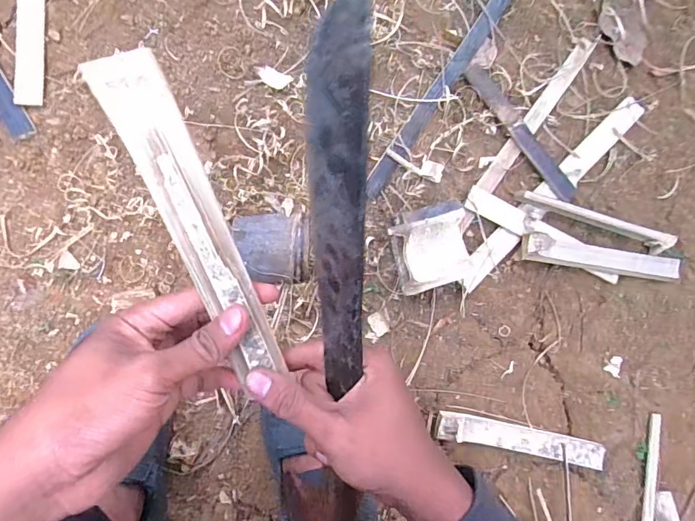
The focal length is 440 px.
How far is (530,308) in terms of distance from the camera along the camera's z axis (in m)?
0.553

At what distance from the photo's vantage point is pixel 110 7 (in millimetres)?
530

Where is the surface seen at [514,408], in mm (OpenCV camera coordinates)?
(203, 179, 534)

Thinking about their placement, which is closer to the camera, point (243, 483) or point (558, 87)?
point (243, 483)

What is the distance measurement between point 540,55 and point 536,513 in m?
0.588

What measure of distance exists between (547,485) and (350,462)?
1.327 feet

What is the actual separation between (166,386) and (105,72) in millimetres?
153

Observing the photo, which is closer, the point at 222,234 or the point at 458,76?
the point at 222,234

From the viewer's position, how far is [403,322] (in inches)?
21.30

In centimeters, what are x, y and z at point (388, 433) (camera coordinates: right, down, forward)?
(2.4, 10.1, 25.7)

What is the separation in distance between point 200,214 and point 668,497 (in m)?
0.638

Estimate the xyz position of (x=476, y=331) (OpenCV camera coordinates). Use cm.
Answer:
(16.0, 8.8, 54.7)

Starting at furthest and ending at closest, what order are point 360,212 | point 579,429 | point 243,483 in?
point 579,429 > point 243,483 > point 360,212

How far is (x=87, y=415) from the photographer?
0.657 ft

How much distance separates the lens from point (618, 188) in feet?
1.924

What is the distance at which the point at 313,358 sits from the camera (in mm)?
292

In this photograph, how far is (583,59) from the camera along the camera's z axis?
60.0cm

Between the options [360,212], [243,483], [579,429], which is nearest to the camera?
[360,212]

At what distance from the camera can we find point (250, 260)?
0.503 meters

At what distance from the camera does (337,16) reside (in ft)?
0.662

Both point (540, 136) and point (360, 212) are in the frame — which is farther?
point (540, 136)

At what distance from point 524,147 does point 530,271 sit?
0.160 metres
